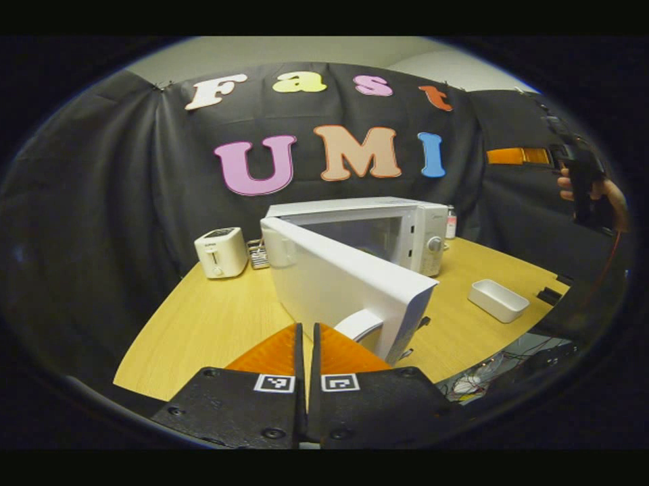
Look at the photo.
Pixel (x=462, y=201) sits 83.7 centimeters from the camera.
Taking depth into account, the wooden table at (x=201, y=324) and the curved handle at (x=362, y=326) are 37.8 centimeters apart.
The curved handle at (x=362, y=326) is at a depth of 15.0 centimeters.
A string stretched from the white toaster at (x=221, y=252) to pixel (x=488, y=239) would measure 113.2 centimeters.
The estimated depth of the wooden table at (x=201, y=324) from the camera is 36.6 centimeters.
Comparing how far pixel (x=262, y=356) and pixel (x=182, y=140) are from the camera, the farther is pixel (x=182, y=140).
